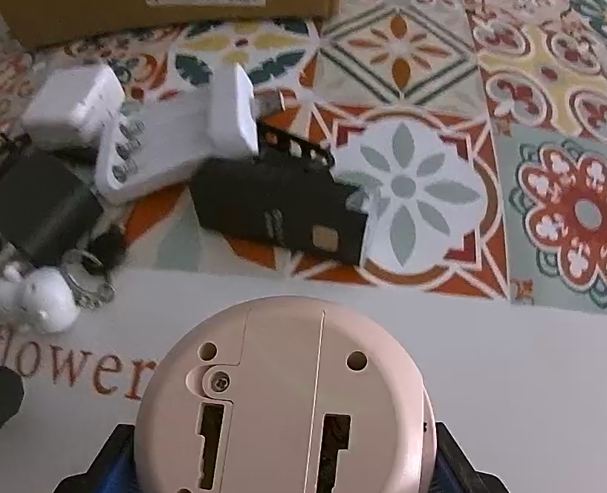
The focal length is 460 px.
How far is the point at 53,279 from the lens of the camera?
162mm

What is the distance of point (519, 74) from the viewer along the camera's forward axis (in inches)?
9.16

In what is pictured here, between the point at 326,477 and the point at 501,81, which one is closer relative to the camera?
the point at 326,477

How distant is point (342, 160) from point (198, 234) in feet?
0.24

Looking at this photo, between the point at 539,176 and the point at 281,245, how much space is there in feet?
0.42

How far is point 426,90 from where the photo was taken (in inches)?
8.91

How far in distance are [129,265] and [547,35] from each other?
290mm

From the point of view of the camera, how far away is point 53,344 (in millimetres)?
174

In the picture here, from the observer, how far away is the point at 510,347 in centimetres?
16.2

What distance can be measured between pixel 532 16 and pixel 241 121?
0.762 feet

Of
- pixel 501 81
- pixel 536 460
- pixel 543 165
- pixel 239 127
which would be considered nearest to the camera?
pixel 536 460

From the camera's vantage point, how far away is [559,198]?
19.2cm

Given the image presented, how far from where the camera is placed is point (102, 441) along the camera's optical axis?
154mm

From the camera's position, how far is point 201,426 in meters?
0.09

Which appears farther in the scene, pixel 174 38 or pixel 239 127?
pixel 174 38

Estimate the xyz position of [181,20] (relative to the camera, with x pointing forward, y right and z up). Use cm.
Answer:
(26.1, -7.4, 14.7)

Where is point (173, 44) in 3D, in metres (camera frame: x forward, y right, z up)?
(0.261, -0.079, 0.130)

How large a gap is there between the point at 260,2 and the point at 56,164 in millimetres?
150

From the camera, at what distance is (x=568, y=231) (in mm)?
184

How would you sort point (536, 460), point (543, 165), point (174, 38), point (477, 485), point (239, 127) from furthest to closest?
1. point (174, 38)
2. point (543, 165)
3. point (239, 127)
4. point (536, 460)
5. point (477, 485)

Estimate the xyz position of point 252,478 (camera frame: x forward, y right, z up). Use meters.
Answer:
(0.083, -0.010, -0.046)

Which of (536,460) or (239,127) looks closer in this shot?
(536,460)

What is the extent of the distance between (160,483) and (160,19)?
27.3cm
